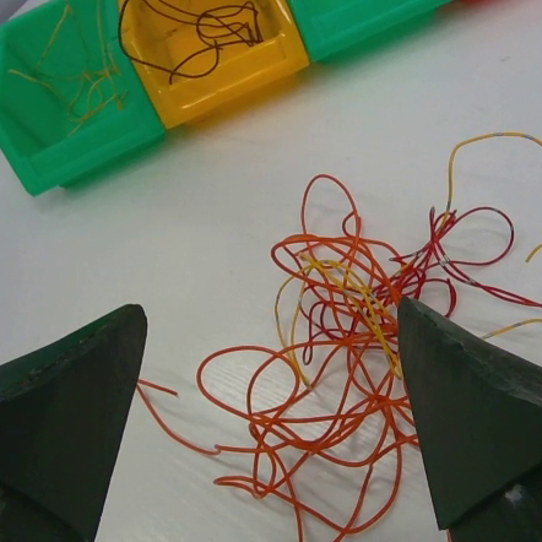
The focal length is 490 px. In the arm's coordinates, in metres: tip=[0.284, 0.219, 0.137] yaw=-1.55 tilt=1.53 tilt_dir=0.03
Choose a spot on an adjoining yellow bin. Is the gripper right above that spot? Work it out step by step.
Adjoining yellow bin: at (206, 27)
Where the gripper would land: (350, 427)
Error right in the picture: about -0.099 m
Error up in the picture: about 0.381 m
Picture right, in the arm's axes = (cos(yaw), sin(yaw)) = (cos(-1.55), sin(-1.55)) = (0.021, -1.000)
Picture up, in the arm's axes = (-sin(yaw), cos(yaw)) = (1.000, 0.021)
Move = error right * picture right + error up * picture up = -0.099 * (0.021, -1.000) + 0.381 * (1.000, 0.021) = (0.379, 0.107) m
New position = tip + move = (0.284, 0.219) + (0.379, 0.107) = (0.663, 0.326) m
Length of the move = sqrt(0.379^2 + 0.107^2) = 0.394 m
Lined up (within 0.02 m)? 0.394 >= 0.02, so no
